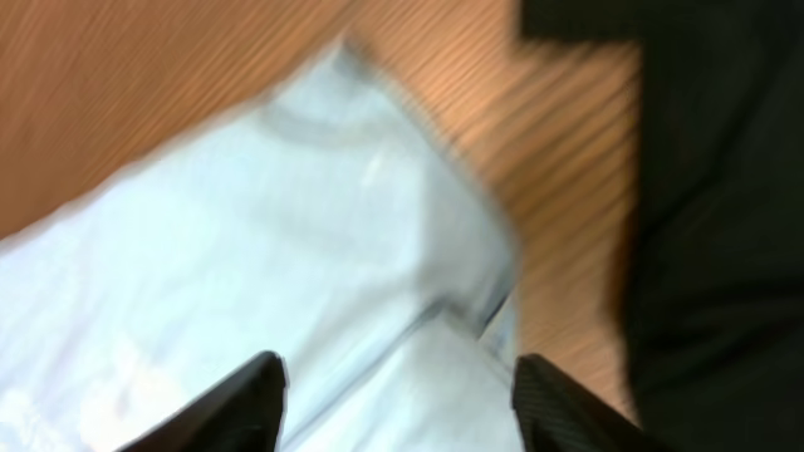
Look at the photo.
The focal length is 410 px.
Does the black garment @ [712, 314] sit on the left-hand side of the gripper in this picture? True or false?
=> false
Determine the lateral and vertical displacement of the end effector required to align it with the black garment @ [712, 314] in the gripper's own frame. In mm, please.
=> right by 143mm, down by 43mm
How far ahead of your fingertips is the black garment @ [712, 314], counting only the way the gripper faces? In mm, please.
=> 80mm
